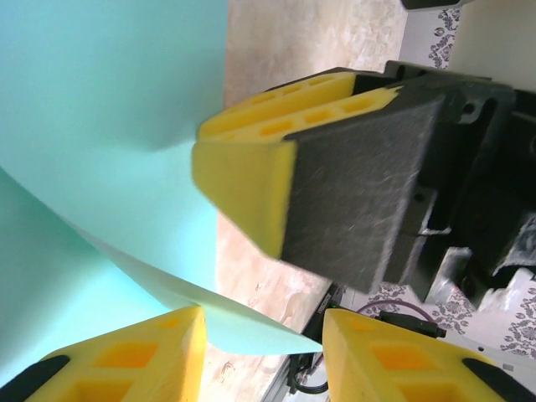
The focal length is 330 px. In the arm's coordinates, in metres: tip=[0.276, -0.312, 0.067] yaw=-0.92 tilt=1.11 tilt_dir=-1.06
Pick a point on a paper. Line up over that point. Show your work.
Paper: pixel (110, 84)
Spot straight below the gripper: (156, 277)
Offset right in the image ≈ 0.010 m (as if seen from straight overhead; perspective puts the point's pixel left of the landing spot)
Offset up in the image ≈ 0.059 m
Image right, in the arm's axes = (cos(yaw), sin(yaw)) = (cos(-0.92), sin(-0.92)) = (0.606, -0.796)
Image up, in the arm's axes = (-sin(yaw), cos(yaw)) = (0.796, 0.606)
Move = offset right × image right + offset up × image up = 0.010 × (0.606, -0.796) + 0.059 × (0.796, 0.606) = (0.053, 0.028) m
Target = tip + move = (0.276, -0.312) + (0.053, 0.028) = (0.329, -0.284) m
Distance to move = √(0.053² + 0.028²) = 0.060 m
Lined up to begin with (within 0.02 m)? 0.060 ≥ 0.02, so no
